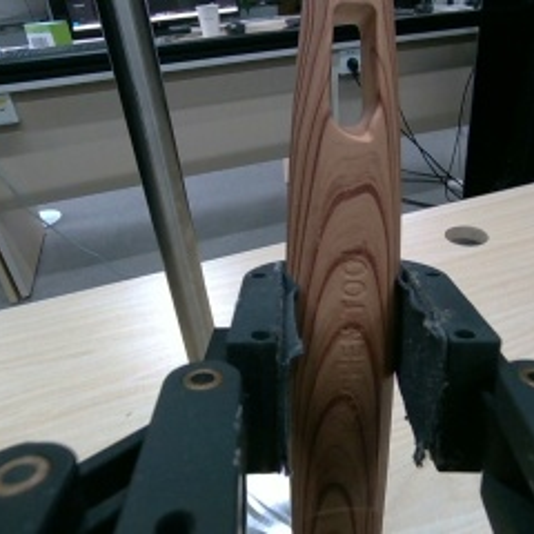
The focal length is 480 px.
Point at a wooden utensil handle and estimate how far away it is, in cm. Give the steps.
Position in the image: (345, 279)
Endpoints: (288, 267), (397, 267)
Apparent size = 397 - 288 = 109 px
True size ≈ 2.3 cm
Depth = focal length · true size / apparent size = 480 · 2.3 / 109 = 10.1 cm
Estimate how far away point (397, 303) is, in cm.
10.5
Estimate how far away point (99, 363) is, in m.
0.419
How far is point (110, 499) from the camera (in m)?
0.065
